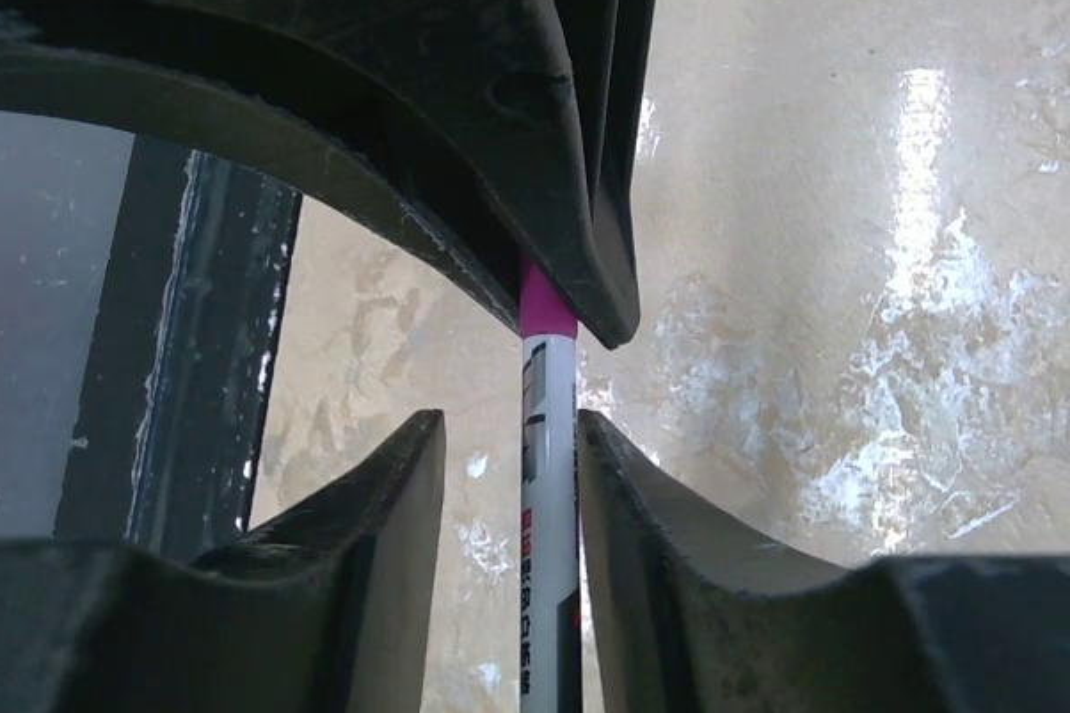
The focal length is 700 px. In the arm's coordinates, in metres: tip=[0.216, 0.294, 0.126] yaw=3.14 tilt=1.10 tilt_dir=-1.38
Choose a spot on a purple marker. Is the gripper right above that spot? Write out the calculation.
Purple marker: pixel (550, 530)
Spot straight below the gripper: (623, 447)
Gap right in the image ≈ 0.017 m (as if seen from straight overhead; perspective puts the point's pixel left of the landing spot)
Gap up in the image ≈ -0.019 m
Image right, in the arm's axes = (cos(yaw), sin(yaw)) = (cos(3.14), sin(3.14)) = (-1.000, 0.002)
Image up, in the arm's axes = (-sin(yaw), cos(yaw)) = (-0.002, -1.000)
Move = gap right × image right + gap up × image up = 0.017 × (-1.000, 0.002) + (-0.019) × (-0.002, -1.000) = (-0.017, 0.019) m
Goal = tip + move = (0.216, 0.294) + (-0.017, 0.019) = (0.199, 0.313) m
Length of the move = √((-0.017)² + 0.019²) = 0.025 m
Lined up (within 0.02 m)? 0.025 ≥ 0.02, so no
